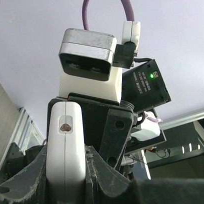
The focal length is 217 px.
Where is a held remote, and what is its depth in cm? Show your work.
Location: (65, 140)
Edges: (46, 169), (85, 171)
Size in pixels = √((85 - 46)² + (171 - 169)²) = 39 px
True size ≈ 1.6 cm
Distance from the camera = focal length × true size / size in pixels = 217 × 1.6 / 39 = 8.9 cm
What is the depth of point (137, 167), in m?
1.132
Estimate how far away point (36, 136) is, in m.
0.926
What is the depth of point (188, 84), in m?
0.835
